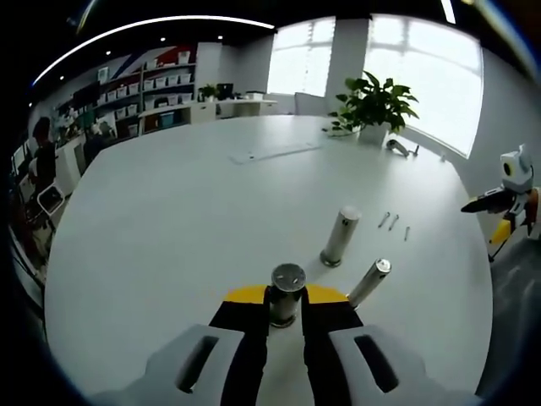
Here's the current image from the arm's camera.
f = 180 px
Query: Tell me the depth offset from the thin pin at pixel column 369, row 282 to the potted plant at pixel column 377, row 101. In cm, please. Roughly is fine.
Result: 52 centimetres.
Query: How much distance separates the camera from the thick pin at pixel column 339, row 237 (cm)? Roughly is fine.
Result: 16 centimetres.
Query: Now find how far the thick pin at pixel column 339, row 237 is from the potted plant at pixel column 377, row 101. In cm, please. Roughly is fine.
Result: 80 centimetres.
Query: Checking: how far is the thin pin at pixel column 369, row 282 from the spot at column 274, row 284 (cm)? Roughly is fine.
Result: 7 centimetres.
